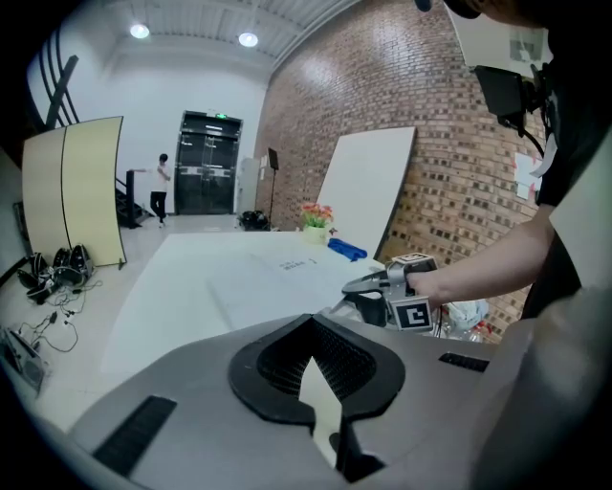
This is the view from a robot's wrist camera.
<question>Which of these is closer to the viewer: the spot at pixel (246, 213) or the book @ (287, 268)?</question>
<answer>The book @ (287, 268)</answer>
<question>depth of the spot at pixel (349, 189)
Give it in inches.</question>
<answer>52.6in</answer>
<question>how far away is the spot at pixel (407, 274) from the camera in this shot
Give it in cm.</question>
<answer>22.4cm</answer>
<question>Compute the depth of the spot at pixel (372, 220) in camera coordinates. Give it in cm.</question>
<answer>112.4cm</answer>
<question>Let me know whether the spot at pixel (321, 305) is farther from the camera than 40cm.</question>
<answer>No</answer>
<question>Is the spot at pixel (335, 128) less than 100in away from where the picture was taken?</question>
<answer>Yes</answer>
